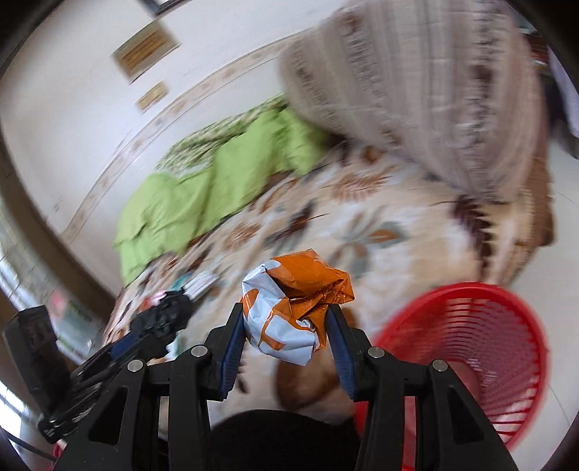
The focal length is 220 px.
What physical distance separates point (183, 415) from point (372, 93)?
0.496 metres

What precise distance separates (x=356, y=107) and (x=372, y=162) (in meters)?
0.151

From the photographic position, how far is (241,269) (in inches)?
18.12

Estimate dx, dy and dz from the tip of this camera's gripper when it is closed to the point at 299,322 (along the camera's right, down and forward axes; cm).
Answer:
(0.6, -0.2, -2.6)

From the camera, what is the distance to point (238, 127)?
2.663ft

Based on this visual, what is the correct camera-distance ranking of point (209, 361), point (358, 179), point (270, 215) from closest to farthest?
point (209, 361)
point (358, 179)
point (270, 215)

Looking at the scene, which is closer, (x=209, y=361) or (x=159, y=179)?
(x=209, y=361)

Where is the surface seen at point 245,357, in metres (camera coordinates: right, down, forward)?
(-0.057, 0.152, 0.287)

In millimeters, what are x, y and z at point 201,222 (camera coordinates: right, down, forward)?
(-313, -103, 785)

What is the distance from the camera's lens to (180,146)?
869mm

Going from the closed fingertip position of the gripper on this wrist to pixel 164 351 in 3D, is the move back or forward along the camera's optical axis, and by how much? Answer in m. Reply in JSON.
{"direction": "forward", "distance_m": 0.024}

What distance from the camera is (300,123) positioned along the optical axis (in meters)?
0.674

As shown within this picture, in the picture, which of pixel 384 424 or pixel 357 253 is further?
pixel 357 253

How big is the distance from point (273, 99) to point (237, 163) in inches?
12.35

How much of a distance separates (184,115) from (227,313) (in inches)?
39.25

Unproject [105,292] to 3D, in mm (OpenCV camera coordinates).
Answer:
(-1177, 278, 1077)

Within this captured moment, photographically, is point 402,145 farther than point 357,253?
Yes

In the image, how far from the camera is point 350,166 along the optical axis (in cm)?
55.7

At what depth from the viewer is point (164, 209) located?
742mm

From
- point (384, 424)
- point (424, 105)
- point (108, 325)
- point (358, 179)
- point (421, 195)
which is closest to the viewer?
point (384, 424)

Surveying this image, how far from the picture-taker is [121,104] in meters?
0.731

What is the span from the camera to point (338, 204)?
45.7cm

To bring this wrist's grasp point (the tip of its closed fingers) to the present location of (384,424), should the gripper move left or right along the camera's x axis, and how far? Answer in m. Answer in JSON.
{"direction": "right", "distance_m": 0.027}

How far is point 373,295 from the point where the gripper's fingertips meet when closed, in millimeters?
168

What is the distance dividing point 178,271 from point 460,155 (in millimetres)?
763

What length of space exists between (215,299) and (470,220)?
0.480m

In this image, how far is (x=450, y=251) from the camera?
23.0cm
